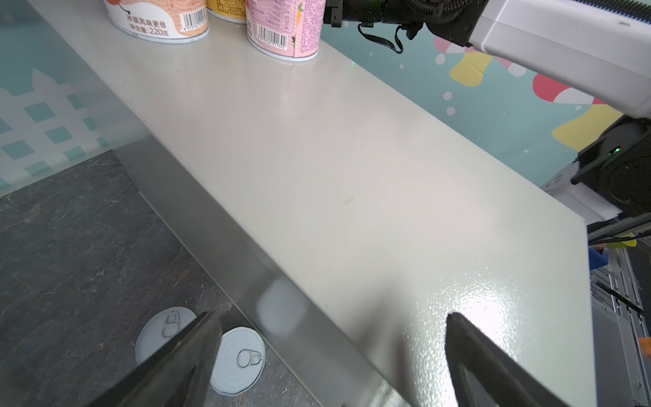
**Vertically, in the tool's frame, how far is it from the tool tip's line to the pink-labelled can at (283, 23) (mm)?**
up: 125 millimetres

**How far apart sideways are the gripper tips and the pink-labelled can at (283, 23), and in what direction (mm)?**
left: 38 millimetres

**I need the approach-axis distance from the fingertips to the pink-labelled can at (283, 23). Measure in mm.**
181 millimetres

